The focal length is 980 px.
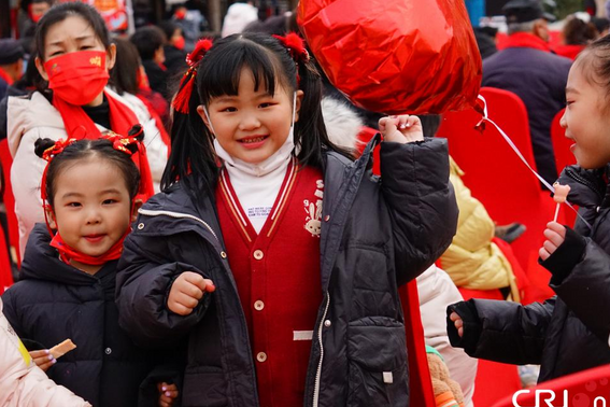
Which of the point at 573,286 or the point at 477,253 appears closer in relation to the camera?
the point at 573,286

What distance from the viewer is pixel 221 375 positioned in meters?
2.11

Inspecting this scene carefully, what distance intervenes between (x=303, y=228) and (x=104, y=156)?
641mm

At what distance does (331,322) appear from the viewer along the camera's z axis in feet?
6.80

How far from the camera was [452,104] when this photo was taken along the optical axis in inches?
82.8

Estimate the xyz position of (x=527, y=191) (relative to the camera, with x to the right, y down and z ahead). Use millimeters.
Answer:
(1084, -61, 4807)

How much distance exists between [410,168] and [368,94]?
0.19m

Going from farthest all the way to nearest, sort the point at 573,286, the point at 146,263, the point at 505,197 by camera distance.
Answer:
1. the point at 505,197
2. the point at 146,263
3. the point at 573,286

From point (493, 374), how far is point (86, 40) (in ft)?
6.12

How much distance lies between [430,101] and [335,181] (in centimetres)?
29

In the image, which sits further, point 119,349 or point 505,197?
point 505,197

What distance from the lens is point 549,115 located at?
5.53 m

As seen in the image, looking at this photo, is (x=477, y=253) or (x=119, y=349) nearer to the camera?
(x=119, y=349)

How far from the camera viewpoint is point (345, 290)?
2.08 metres

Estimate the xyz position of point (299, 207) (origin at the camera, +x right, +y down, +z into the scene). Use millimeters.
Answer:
(-12, 8, 2220)

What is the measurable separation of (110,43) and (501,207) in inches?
87.2

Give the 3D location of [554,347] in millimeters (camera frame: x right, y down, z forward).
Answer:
(519, 299, 2063)

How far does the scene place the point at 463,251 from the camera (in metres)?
3.57

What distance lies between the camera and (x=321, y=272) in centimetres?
208

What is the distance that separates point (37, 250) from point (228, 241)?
60 centimetres

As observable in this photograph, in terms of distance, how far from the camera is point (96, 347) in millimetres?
2391

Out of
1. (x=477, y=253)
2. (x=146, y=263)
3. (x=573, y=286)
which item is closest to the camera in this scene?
(x=573, y=286)

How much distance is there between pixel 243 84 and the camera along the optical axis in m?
2.20
